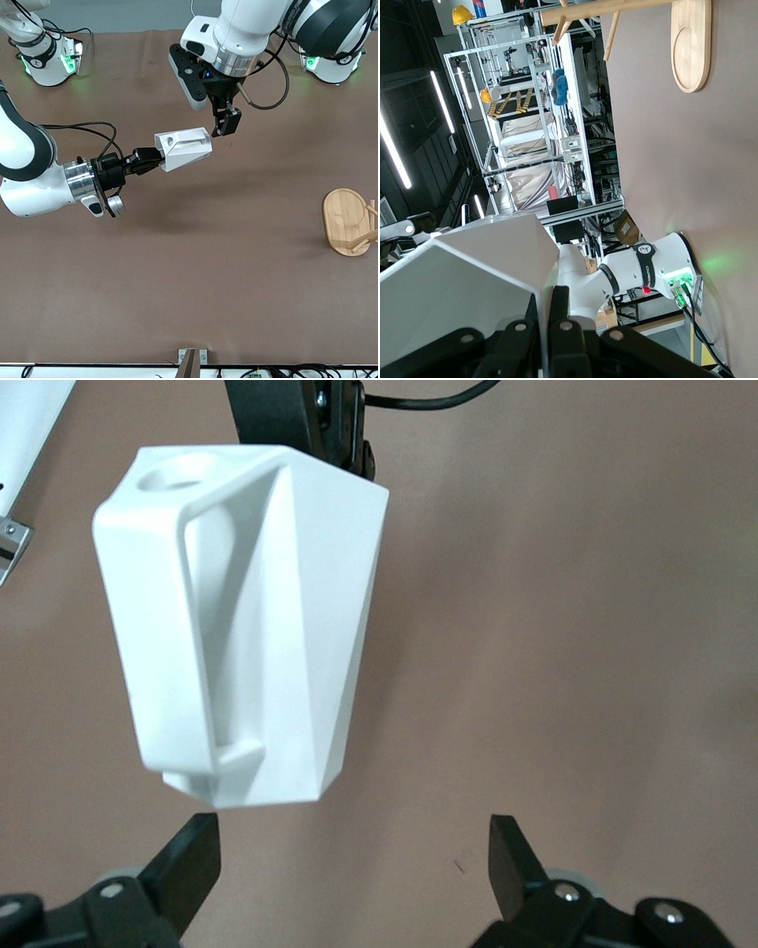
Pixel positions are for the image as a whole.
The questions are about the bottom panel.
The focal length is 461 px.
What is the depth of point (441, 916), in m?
0.533
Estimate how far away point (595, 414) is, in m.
0.583
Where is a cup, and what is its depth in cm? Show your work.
Location: (255, 618)
Edge pixels: (191, 796), (251, 447)
Size in the image = √((251 - 191)² + (796 - 447)²) = 354 px
Physical size ≈ 13.9 cm
Depth = focal length × physical size / size in the image = 461 × 13.9 / 354 = 18.1 cm
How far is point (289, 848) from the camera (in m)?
0.538
